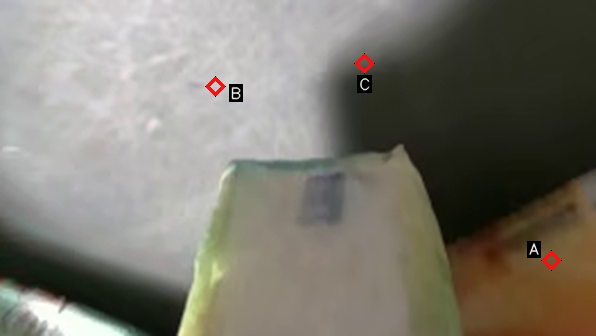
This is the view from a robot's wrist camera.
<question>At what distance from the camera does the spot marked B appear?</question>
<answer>12 cm</answer>
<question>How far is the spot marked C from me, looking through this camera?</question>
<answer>11 cm</answer>
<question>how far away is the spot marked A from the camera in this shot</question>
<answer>10 cm</answer>
